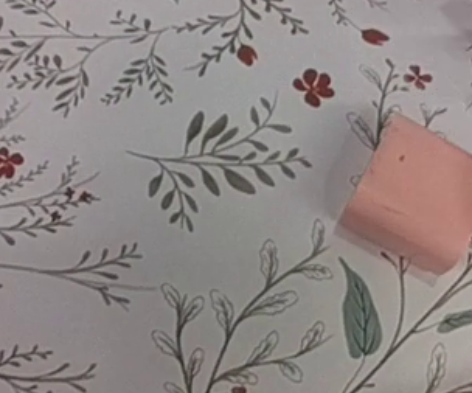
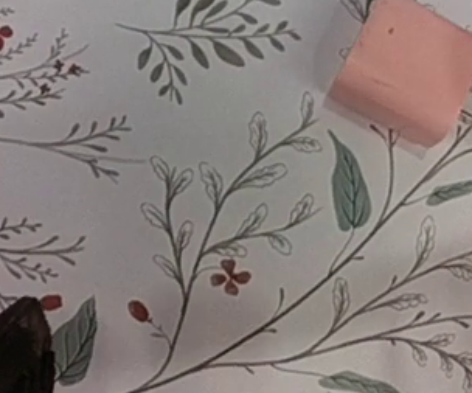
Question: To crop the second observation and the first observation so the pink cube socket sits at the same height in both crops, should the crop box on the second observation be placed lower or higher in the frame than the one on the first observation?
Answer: Higher

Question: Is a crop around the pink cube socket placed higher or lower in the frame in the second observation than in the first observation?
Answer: Higher

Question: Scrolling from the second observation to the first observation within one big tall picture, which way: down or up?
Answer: Up

